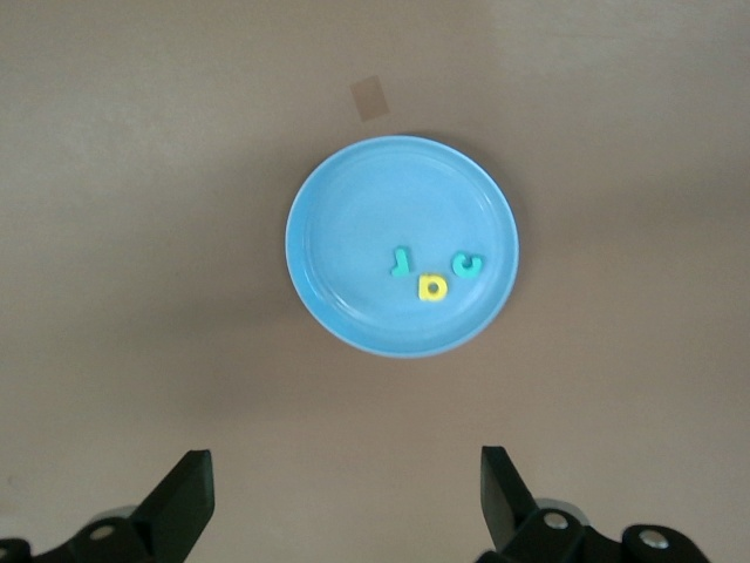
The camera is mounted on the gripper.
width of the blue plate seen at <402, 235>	0.196 m
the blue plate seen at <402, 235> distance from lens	0.399 m
